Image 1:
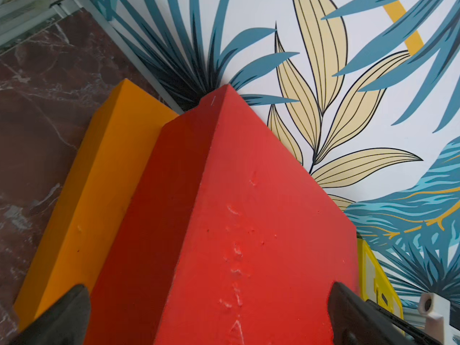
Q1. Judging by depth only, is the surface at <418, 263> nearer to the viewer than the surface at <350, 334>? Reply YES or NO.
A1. NO.

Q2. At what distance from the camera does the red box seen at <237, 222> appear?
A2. 0.216 m.

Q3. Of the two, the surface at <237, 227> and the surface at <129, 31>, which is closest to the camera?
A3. The surface at <237, 227>.

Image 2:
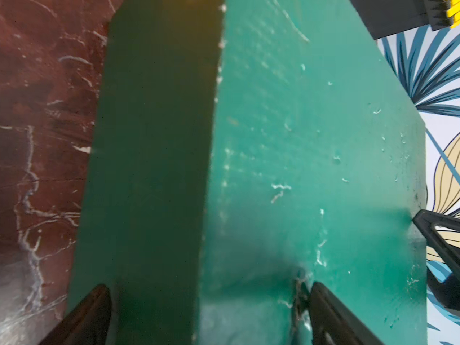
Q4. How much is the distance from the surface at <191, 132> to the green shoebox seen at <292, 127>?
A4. 0.044 m.

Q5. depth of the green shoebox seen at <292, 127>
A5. 0.097 m.

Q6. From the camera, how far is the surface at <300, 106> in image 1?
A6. 0.442 m.

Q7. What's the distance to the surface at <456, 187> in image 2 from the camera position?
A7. 0.568 m.

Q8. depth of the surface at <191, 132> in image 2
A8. 0.074 m.

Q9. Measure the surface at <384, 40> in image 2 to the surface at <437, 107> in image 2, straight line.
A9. 0.212 m.

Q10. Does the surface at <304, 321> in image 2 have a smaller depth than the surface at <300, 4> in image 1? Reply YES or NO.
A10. YES.

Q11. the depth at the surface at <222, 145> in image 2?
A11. 0.071 m.

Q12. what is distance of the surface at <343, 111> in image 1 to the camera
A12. 0.428 m.

